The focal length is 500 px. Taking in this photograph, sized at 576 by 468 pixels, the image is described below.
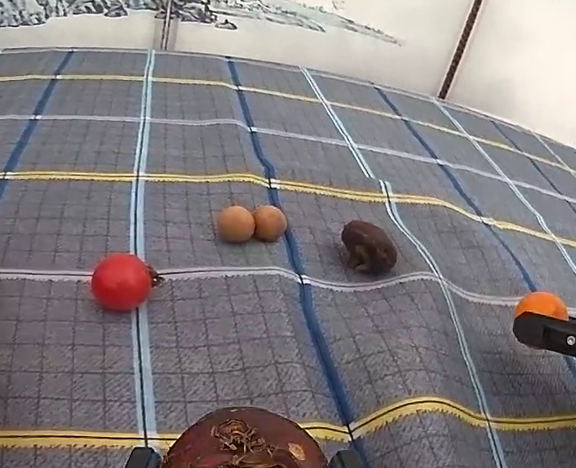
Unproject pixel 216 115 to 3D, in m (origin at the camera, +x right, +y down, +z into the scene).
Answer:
(-0.069, -0.120, 0.494)

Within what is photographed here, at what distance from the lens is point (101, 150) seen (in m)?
0.396

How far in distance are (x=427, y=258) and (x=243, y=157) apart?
0.572 ft

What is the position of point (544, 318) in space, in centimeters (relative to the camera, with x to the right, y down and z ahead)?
(15.2, 4.3, 26.6)

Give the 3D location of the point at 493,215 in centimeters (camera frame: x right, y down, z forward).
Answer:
(20.7, -2.5, 48.1)

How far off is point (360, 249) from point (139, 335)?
0.506 ft

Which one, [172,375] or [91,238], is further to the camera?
[91,238]

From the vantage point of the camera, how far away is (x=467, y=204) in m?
0.482

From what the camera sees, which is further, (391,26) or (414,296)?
(391,26)

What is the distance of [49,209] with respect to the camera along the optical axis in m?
0.322

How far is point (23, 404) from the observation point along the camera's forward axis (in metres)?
0.203

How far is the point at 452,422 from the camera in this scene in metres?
0.233

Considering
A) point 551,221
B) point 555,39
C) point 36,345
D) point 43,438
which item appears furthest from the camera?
point 555,39

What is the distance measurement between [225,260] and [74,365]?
12.0 cm

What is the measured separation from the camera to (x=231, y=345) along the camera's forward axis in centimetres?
26.3

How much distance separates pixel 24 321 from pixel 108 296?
0.164 ft

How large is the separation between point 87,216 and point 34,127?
0.152 meters

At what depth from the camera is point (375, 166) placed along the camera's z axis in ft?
1.619

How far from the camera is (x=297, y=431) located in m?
0.109

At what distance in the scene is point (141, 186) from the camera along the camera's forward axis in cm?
36.6

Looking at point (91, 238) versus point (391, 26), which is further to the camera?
point (391, 26)

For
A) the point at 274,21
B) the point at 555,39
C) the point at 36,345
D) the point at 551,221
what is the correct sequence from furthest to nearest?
1. the point at 555,39
2. the point at 274,21
3. the point at 551,221
4. the point at 36,345

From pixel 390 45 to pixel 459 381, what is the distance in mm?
691
